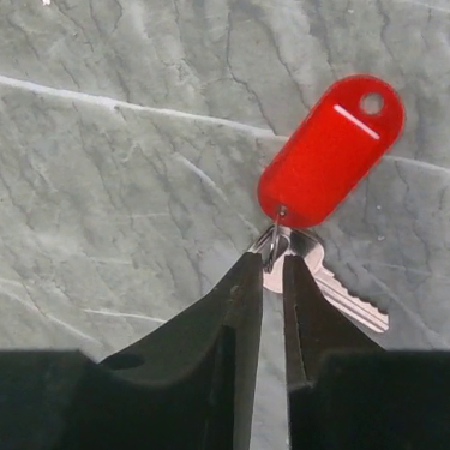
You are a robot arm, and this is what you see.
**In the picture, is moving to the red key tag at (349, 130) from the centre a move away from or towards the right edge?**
Towards

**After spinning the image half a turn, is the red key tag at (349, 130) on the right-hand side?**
No

